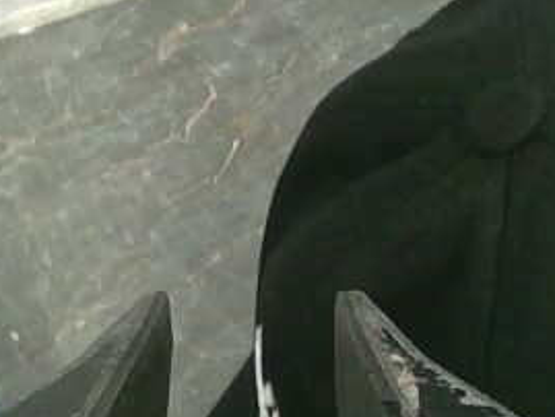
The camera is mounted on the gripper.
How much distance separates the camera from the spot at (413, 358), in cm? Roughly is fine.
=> Approx. 11 cm.
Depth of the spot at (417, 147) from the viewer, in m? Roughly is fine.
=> Approx. 0.18 m.
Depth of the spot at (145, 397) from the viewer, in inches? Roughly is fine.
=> Approx. 4 in.
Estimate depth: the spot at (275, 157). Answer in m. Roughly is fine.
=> Approx. 0.48 m.
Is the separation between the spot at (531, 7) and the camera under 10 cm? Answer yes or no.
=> No.
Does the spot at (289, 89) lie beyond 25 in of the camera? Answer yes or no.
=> No.
